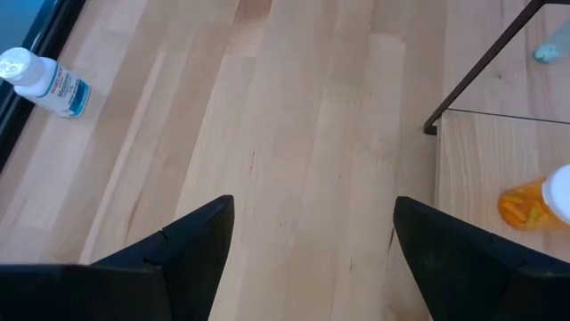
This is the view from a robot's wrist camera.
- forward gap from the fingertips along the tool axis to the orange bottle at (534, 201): 9.7 cm
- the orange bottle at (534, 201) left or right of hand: Right
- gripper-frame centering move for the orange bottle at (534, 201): 17.7 cm right; 4.6 cm down
